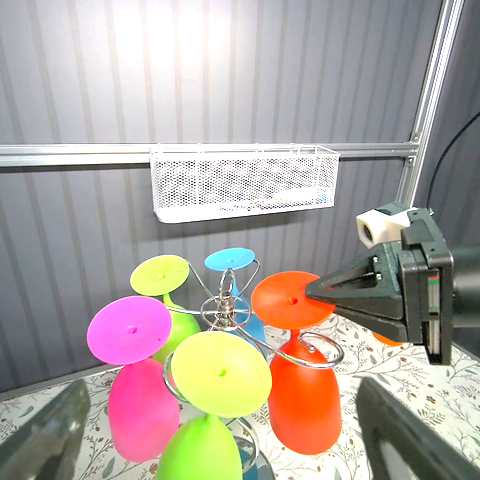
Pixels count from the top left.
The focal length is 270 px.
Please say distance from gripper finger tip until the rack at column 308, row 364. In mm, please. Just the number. 194
